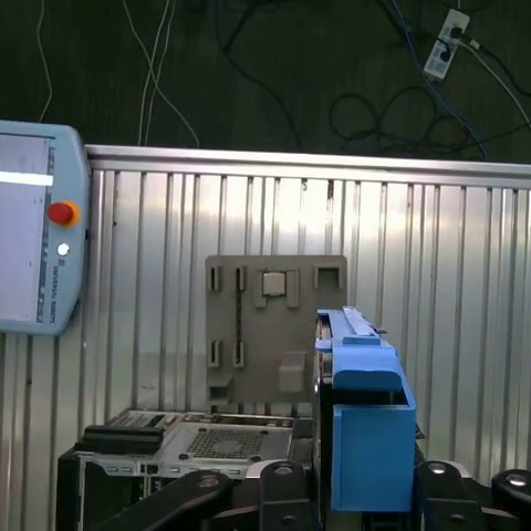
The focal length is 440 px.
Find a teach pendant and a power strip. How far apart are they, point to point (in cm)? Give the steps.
Teach pendant: pixel (17, 232), depth ≈ 61.3 cm
Power strip: pixel (450, 27), depth ≈ 148.4 cm
Gap across the image ≈ 116.4 cm
Depth gap = 148.4 - 61.3 = 87.1 cm
Straight-line distance = sqrt(gap across the image^2 + depth gap^2) = sqrt(116.4^2 + 87.1^2) = 145.4 cm
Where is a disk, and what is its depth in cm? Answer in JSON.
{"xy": [365, 433], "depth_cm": 11.0}
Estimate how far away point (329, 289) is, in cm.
64.8
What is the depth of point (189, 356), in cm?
65.3
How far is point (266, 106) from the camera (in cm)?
148.9
